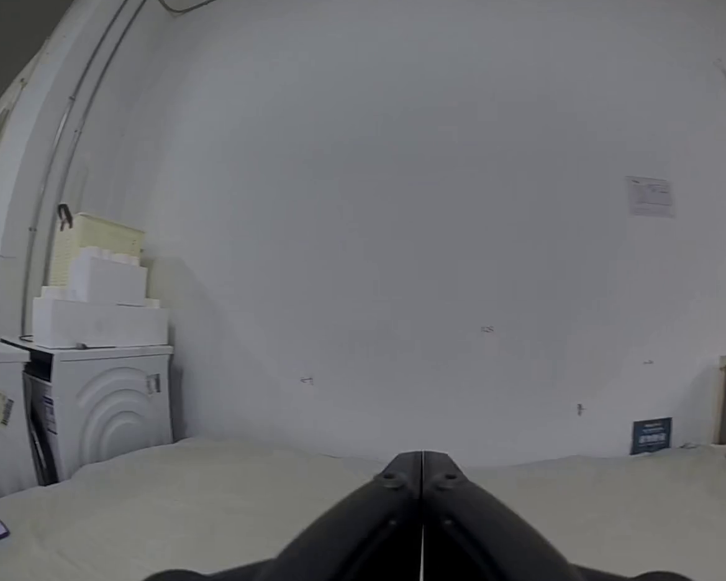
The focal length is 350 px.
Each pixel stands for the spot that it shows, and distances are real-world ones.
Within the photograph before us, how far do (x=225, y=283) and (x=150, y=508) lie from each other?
95.4 centimetres

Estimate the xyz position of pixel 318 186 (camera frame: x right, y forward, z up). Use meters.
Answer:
(-0.182, 1.364, 0.413)

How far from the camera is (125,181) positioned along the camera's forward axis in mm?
1726

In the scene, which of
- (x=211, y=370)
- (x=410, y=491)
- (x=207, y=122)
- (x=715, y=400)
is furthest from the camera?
(x=207, y=122)

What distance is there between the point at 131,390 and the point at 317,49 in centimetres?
168.5

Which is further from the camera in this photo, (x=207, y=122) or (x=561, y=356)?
(x=207, y=122)

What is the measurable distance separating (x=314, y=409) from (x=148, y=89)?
7.304 ft

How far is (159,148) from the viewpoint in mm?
1677

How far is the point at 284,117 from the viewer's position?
146.0 centimetres

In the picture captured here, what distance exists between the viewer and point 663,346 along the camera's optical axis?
941 mm

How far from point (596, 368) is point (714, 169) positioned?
3.504 feet

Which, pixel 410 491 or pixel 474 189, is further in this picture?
pixel 474 189

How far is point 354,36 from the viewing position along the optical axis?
4.697 ft

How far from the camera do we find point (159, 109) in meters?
1.742

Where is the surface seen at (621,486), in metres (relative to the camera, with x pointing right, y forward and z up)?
(0.685, 0.676, -0.542)

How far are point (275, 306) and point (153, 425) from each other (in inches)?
27.61

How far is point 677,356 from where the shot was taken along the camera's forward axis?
91.8 centimetres

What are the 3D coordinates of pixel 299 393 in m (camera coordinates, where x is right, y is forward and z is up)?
(-0.245, 1.282, -0.381)

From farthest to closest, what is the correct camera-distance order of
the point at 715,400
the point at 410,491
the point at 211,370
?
1. the point at 211,370
2. the point at 715,400
3. the point at 410,491

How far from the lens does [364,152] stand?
132.9 cm

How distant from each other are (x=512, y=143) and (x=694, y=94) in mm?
1054

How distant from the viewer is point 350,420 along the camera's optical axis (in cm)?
121.6

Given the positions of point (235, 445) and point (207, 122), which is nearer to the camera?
point (235, 445)
